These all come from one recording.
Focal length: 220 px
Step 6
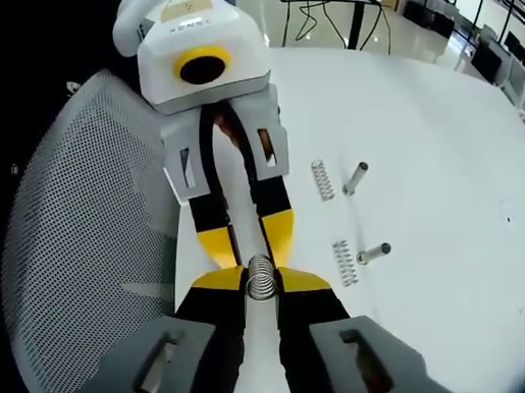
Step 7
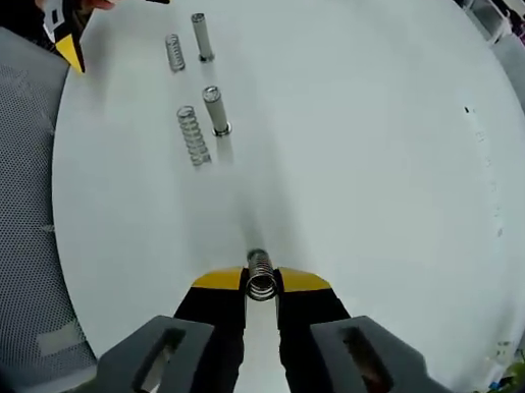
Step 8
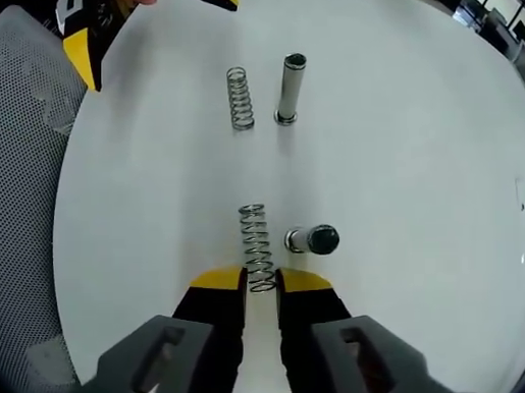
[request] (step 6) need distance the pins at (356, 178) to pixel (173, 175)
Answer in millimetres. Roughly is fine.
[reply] Taking depth into account, the pins at (356, 178) and pixel (173, 175) are 191 mm apart.
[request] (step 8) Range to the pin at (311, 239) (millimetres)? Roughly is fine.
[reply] Seen from the camera, the pin at (311, 239) lies at a depth of 68 mm.
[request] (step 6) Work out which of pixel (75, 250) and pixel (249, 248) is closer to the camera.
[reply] Comparing how far pixel (75, 250) and pixel (249, 248) are from the camera, the nearer is pixel (75, 250).
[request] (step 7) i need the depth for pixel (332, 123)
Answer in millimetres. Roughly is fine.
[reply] The depth of pixel (332, 123) is 186 mm.
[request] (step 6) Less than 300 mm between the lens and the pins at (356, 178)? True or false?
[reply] true
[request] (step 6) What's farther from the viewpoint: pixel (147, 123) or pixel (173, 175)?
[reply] For pixel (147, 123) versus pixel (173, 175), the deeper object is pixel (147, 123).
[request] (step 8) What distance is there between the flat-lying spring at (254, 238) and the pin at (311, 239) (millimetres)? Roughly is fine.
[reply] The pin at (311, 239) lies at a distance from the flat-lying spring at (254, 238) of about 64 mm.
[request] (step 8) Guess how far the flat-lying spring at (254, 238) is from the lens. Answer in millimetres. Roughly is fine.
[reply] The depth of the flat-lying spring at (254, 238) is 128 mm.
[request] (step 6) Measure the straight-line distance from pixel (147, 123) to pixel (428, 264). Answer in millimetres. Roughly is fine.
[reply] Straight-line distance, pixel (147, 123) to pixel (428, 264): 417 mm.
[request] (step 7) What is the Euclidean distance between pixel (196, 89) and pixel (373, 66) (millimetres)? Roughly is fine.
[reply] Measured in 3D, the distance from pixel (196, 89) to pixel (373, 66) is 214 mm.
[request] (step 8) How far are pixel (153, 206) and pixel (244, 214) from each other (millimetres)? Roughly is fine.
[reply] A string stretched from pixel (153, 206) to pixel (244, 214) would measure 61 mm.
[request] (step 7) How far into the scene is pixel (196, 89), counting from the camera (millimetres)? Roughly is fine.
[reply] The depth of pixel (196, 89) is 182 mm.
